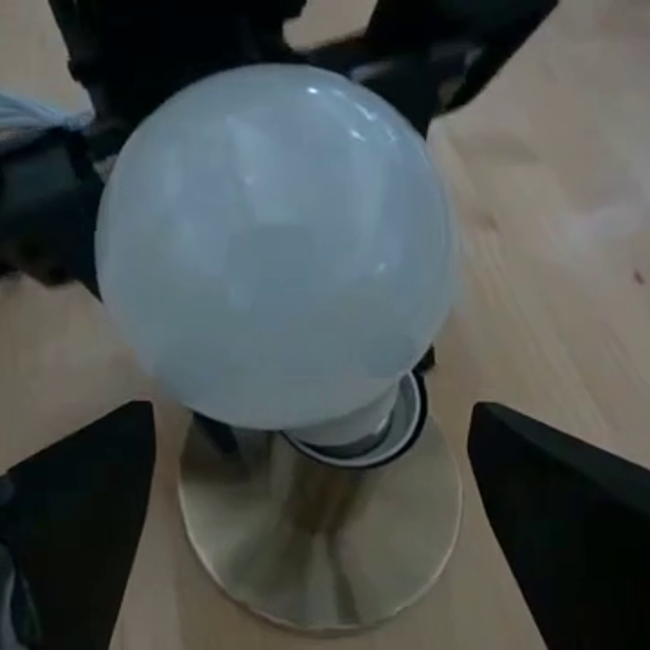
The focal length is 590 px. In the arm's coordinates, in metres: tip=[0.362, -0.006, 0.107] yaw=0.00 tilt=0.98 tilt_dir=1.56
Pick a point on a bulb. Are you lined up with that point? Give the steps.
Bulb: pixel (277, 244)
Where the gripper would land, going straight down: (312, 428)
Offset right in the picture ~ -0.008 m
Offset up in the picture ~ 0.007 m
Picture right, in the arm's axes = (cos(yaw), sin(yaw)) = (cos(0.00), sin(0.00)) = (1.000, 0.000)
Picture up, in the arm's axes = (-sin(yaw), cos(yaw)) = (0.000, 1.000)
Move = offset right * picture right + offset up * picture up = -0.008 * (1.000, 0.000) + 0.007 * (0.000, 1.000) = (-0.008, 0.007) m
New position = tip + move = (0.362, -0.006) + (-0.008, 0.007) = (0.354, 0.001) m
Distance to move = sqrt((-0.008)**2 + 0.007**2) = 0.011 m
Lined up (within 0.02 m)? 0.011 < 0.02, so yes
